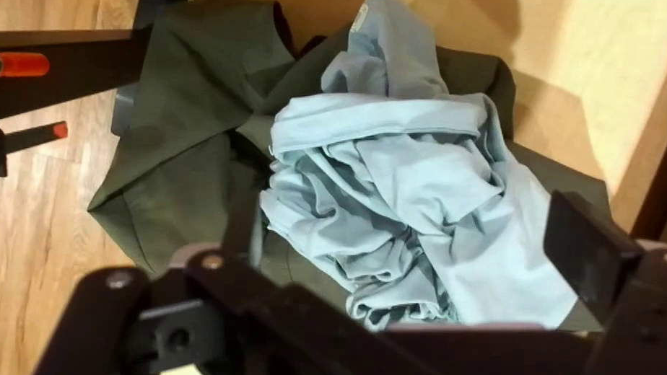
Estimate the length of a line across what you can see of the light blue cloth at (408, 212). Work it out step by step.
True span ≈ 17.1 cm
Opposite edges: (336, 280), (499, 128)
Span in the image = √((499 - 336)² + (280 - 128)²) = 223 px
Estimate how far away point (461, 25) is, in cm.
57.4
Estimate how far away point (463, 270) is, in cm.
37.1
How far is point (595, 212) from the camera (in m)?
0.142
